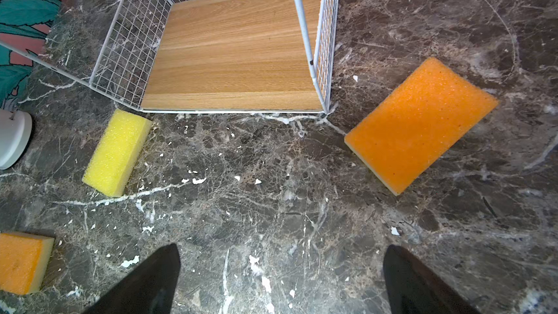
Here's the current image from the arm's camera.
Which of the yellow sponge at (x=111, y=163) or the orange sponge at (x=430, y=111) would a wiper moving downward from the image's top border reach sooner?
the orange sponge
Within the frame, could more equal-width items be lined up side by side to the right of the yellow sponge at (x=111, y=163) than to its left?
yes
If the yellow sponge at (x=111, y=163) and the orange sponge at (x=430, y=111) traded places in a tray, with the orange sponge at (x=430, y=111) moving to where the yellow sponge at (x=111, y=163) is, which way in the image would the orange sponge at (x=430, y=111) move, left or right?
left
With two side-by-side cameras at this spot, which would have the smaller pixel offset between views: the orange sponge at (x=430, y=111) or the yellow sponge at (x=111, y=163)?
the yellow sponge
If someone looks at a mirrored copy of this photo, which side, right or left, should they search for the orange sponge at (x=430, y=111)?
left
